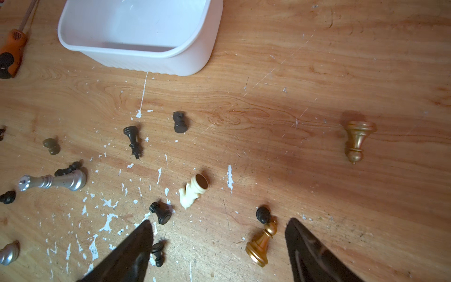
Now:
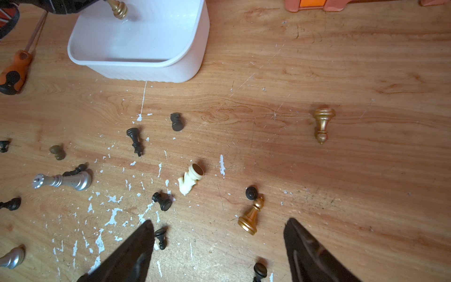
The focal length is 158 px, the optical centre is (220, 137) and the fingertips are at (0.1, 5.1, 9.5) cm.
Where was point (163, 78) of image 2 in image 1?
[165, 70]
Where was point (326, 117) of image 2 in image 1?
[363, 132]
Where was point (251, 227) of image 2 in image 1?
[261, 259]
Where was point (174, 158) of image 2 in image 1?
[176, 164]
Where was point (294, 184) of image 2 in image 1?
[316, 209]
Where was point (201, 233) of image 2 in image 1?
[203, 252]
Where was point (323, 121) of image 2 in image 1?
[359, 136]
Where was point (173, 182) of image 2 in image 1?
[174, 192]
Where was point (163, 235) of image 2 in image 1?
[160, 251]
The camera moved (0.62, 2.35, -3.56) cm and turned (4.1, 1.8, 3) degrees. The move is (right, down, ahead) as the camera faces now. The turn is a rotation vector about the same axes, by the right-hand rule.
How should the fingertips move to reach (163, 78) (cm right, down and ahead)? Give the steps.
Match in image 1: (165, 70)
Lens distortion: small
With the camera's turn undone = (165, 70) rotated by (-4.1, -1.8, -3) degrees = (158, 85)
Disparity in y = 85 - 78 = 7 px, too small to triangulate
Depth by eye: about 27.2 cm
Right of the camera: about -9.8 cm
Down from the camera: about -9.4 cm
From the fingertips = (right, down, depth) - fingertips = (-9.8, -9.4, 27.2) - (0.1, 5.1, 9.5) = (-9.9, -14.5, 17.7) cm
Between the fingers? no
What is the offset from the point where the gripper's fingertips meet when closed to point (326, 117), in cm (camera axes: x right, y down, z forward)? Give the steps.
Match in image 1: (363, 132)
Lens distortion: small
With the camera's turn undone = (363, 132) rotated by (-4.1, -1.8, -3) degrees = (354, 136)
Disparity in x = 354 - 326 = 28 px
Pixels from centre = 354 - 220 = 134 px
Depth = (focal length * move right - pixels from centre * move ahead) / disparity = (158 * 0.62 - 134 * (-3.56)) / 28 = (97.96 - (-477.04)) / 28 = 575 / 28 = 20.5 cm
Right of the camera: about 13.7 cm
Down from the camera: about -2.4 cm
From the fingertips = (right, down, depth) - fingertips = (13.7, -2.4, 20.5) - (0.1, 5.1, 9.5) = (13.6, -7.5, 11.0) cm
Between the fingers? no
